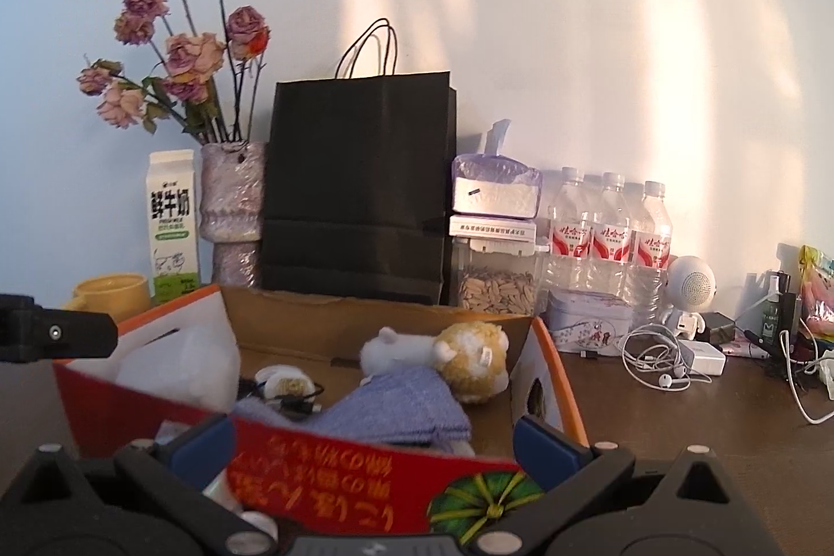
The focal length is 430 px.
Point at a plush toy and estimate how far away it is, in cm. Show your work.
Pixel: (468, 349)
Edges: (471, 322), (471, 403)
Apparent size = 403 - 322 = 81 px
Physical size ≈ 5.8 cm
Depth = focal length · physical size / apparent size = 430 · 5.8 / 81 = 30.8 cm
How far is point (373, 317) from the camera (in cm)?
40.3
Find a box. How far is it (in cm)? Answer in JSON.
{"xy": [171, 173], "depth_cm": 54.2}
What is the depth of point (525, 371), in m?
0.345
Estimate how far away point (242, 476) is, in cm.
20.6
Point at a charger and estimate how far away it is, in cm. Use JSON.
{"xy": [701, 357], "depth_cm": 40.7}
